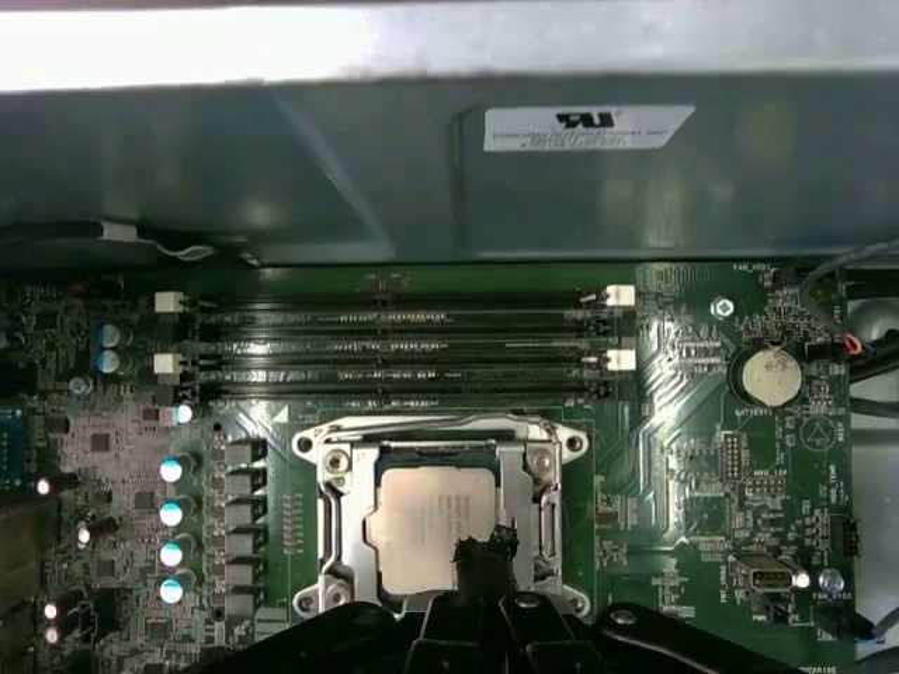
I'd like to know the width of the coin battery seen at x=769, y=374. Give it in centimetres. 2.3
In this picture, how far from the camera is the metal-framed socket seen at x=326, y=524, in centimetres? 19.2
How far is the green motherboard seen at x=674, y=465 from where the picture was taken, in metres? 0.194
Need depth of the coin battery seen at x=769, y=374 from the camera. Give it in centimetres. 18.8
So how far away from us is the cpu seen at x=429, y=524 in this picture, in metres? 0.188
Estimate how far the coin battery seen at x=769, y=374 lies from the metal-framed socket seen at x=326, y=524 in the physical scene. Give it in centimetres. 16.0
